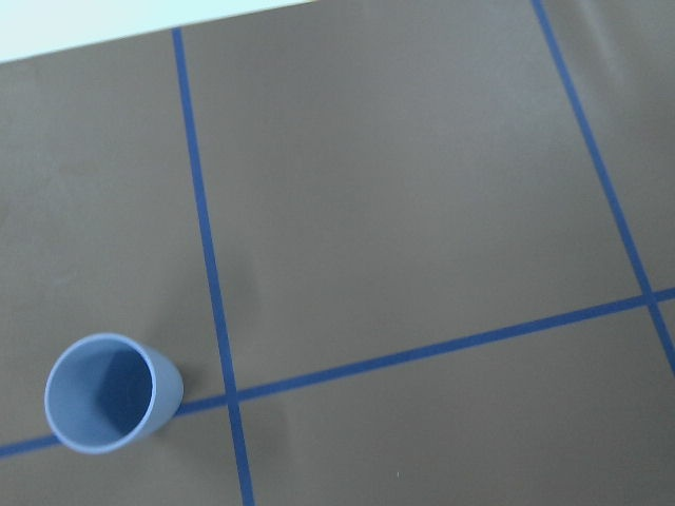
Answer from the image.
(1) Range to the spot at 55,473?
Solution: 0.429 metres
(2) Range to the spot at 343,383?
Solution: 0.446 metres
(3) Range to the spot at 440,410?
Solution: 0.440 metres
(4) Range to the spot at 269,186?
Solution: 0.493 metres
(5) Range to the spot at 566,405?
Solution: 0.440 metres
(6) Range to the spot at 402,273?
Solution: 0.471 metres
